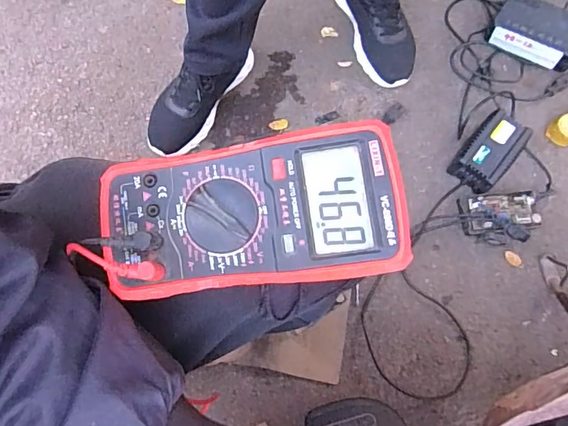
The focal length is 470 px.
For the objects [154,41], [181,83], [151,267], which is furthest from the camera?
[154,41]

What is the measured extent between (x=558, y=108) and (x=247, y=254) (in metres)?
0.892

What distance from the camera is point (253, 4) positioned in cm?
71.3

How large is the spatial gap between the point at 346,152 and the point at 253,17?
527mm

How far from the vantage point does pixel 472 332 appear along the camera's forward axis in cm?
83.6

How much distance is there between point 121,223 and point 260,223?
0.288 feet

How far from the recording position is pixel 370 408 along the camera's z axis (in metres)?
0.653

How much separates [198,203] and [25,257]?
0.101 m

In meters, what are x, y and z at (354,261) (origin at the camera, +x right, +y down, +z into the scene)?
(0.040, 0.028, 0.278)

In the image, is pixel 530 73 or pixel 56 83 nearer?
pixel 56 83

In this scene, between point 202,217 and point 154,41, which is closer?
point 202,217

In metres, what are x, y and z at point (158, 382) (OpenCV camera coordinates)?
(-0.070, 0.094, 0.260)

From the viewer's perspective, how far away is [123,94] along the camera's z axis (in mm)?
897

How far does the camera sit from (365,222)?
0.935ft

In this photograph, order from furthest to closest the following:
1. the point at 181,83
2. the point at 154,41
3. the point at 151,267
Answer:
the point at 154,41 → the point at 181,83 → the point at 151,267

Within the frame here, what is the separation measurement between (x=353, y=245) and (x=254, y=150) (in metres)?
0.082

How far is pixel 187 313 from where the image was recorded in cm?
32.5

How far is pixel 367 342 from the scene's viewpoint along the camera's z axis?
0.817 meters

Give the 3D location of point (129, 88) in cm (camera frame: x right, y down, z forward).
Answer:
(-30.2, -24.3, 90.1)

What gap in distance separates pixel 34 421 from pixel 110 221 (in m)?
0.119

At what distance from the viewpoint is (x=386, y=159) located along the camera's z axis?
0.284 m

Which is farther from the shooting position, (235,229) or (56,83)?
(56,83)

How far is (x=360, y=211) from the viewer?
287mm
